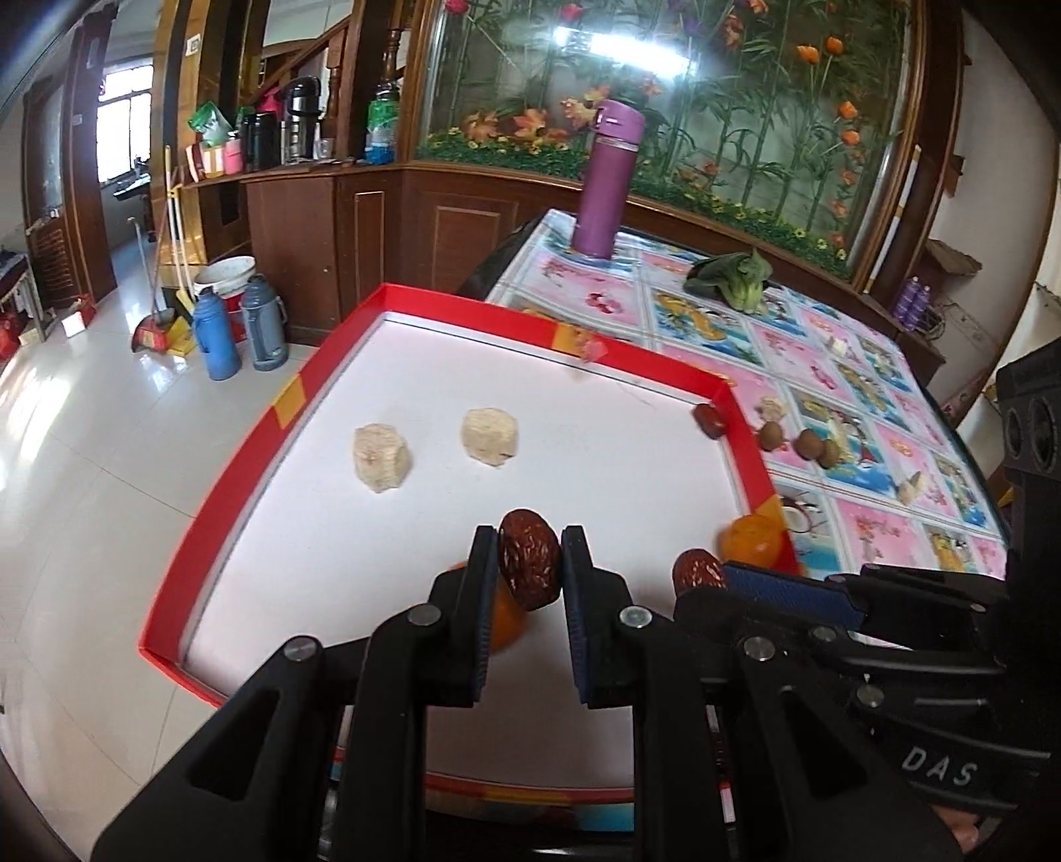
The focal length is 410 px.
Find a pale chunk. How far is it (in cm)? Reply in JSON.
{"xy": [381, 453], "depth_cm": 17.0}
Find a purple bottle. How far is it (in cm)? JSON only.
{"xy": [617, 124], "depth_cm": 39.0}
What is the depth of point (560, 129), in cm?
105.7
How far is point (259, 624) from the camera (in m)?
0.120
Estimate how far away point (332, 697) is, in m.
0.062
